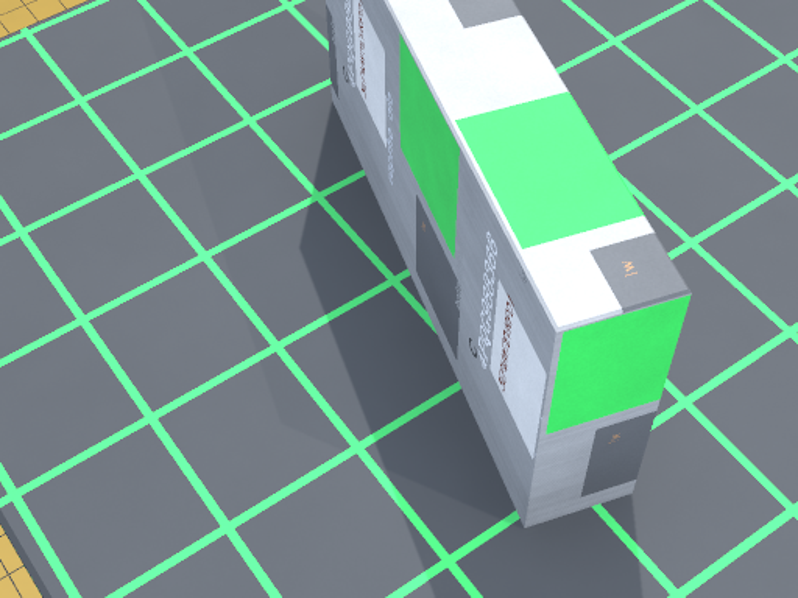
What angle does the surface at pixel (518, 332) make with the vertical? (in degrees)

0

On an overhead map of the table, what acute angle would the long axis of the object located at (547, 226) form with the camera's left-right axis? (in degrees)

71

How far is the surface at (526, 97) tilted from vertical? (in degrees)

90

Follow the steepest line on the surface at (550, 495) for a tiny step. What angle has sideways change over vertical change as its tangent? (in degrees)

0

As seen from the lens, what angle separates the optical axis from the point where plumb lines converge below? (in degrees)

37

